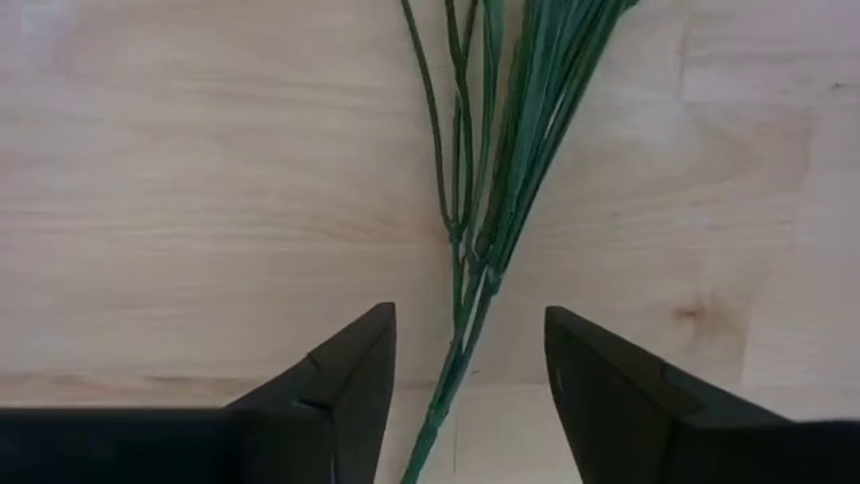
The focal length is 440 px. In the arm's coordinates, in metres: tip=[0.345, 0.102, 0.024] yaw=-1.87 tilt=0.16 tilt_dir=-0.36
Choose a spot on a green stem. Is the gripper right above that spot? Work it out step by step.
Green stem: at (473, 281)
Spot straight below the gripper: (464, 282)
Offset right in the image ≈ 0.002 m
Offset up in the image ≈ 0.000 m
Image right, in the arm's axes = (cos(yaw), sin(yaw)) = (cos(-1.87), sin(-1.87)) = (-0.295, -0.956)
Image up, in the arm's axes = (-sin(yaw), cos(yaw)) = (0.956, -0.295)
Move = offset right · image right + offset up · image up = 0.002 · (-0.295, -0.956) + 0.000 · (0.956, -0.295) = (-0.001, -0.002) m
Target = tip + move = (0.345, 0.102) + (-0.001, -0.002) = (0.344, 0.100) m
Distance to move = √((-0.001)² + (-0.002)²) = 0.002 m
Lined up (within 0.02 m)? 0.002 < 0.02, so yes
